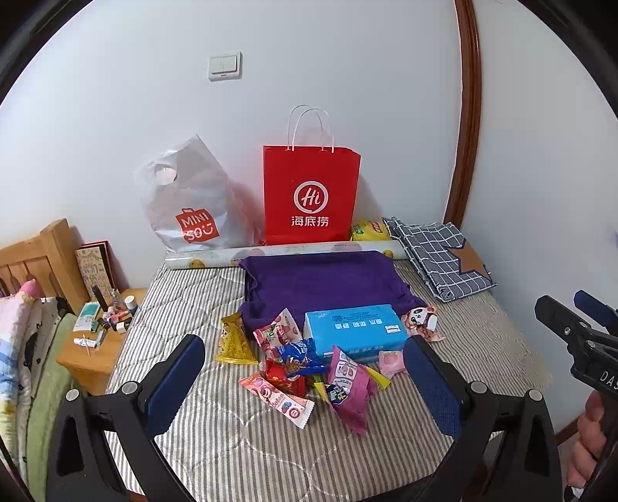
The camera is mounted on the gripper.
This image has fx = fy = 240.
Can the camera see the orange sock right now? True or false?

False

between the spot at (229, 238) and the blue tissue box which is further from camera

The spot at (229, 238)

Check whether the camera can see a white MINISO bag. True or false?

True

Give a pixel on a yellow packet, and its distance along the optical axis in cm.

(233, 340), 32 cm

